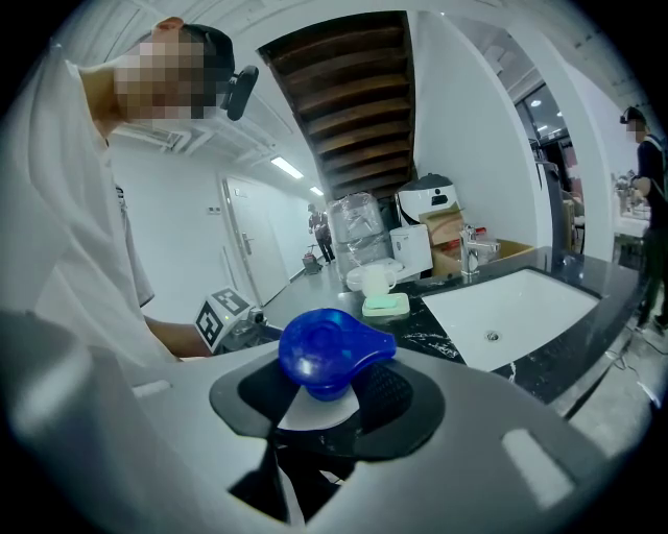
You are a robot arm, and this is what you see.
[INFO] pixel (230, 193) z-depth: 1.92 m.
[INFO] pixel (340, 191) z-depth: 2.36 m.
[INFO] pixel (334, 117) z-depth: 1.32 m.
[INFO] pixel (373, 310) z-depth: 0.40 m.
[INFO] pixel (225, 192) z-depth: 1.87 m.
[INFO] pixel (208, 158) z-depth: 1.57 m.
[INFO] camera-to-pixel (361, 220) distance: 1.44 m.
[INFO] est. distance pixel (334, 117) to pixel (208, 158): 1.72 m.
